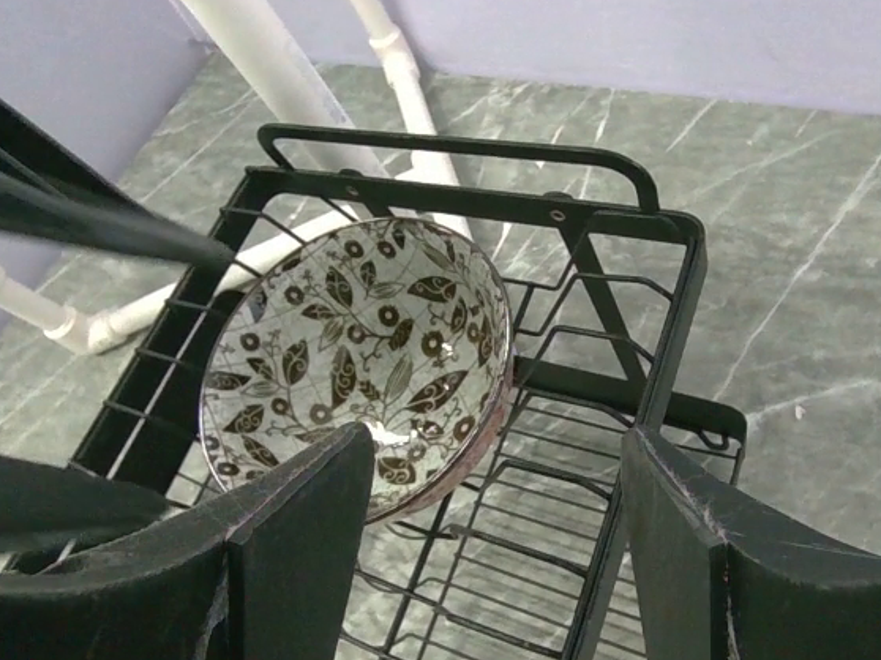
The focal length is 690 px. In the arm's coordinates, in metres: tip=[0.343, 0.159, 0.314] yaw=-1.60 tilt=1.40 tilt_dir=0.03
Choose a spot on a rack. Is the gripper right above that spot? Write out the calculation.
Rack: pixel (493, 646)
Going straight down, the gripper lands at: (667, 631)
Offset right in the picture ≈ -0.108 m
Offset up in the picture ≈ -0.005 m
Picture right, in the arm's axes = (cos(yaw), sin(yaw)) = (cos(-1.60), sin(-1.60)) = (-0.029, -1.000)
Picture up, in the arm's axes = (-sin(yaw), cos(yaw)) = (1.000, -0.029)
Move = offset right × picture right + offset up × picture up = -0.108 × (-0.029, -1.000) + (-0.005) × (1.000, -0.029) = (-0.002, 0.108) m
Target = tip + move = (0.343, 0.159) + (-0.002, 0.108) = (0.341, 0.267) m
Length of the move = √((-0.002)² + 0.108²) = 0.108 m
Lined up (within 0.02 m)? 0.108 ≥ 0.02, so no
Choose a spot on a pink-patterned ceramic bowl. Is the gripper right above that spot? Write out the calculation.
Pink-patterned ceramic bowl: pixel (368, 330)
Going straight down, the gripper lands at: (667, 631)
Offset right in the picture ≈ -0.087 m
Offset up in the picture ≈ 0.091 m
Picture right, in the arm's axes = (cos(yaw), sin(yaw)) = (cos(-1.60), sin(-1.60)) = (-0.029, -1.000)
Picture up, in the arm's axes = (-sin(yaw), cos(yaw)) = (1.000, -0.029)
Move = offset right × picture right + offset up × picture up = -0.087 × (-0.029, -1.000) + 0.091 × (1.000, -0.029) = (0.094, 0.084) m
Target = tip + move = (0.343, 0.159) + (0.094, 0.084) = (0.437, 0.243) m
Length of the move = √(0.094² + 0.084²) = 0.126 m
Lined up (within 0.02 m)? 0.126 ≥ 0.02, so no
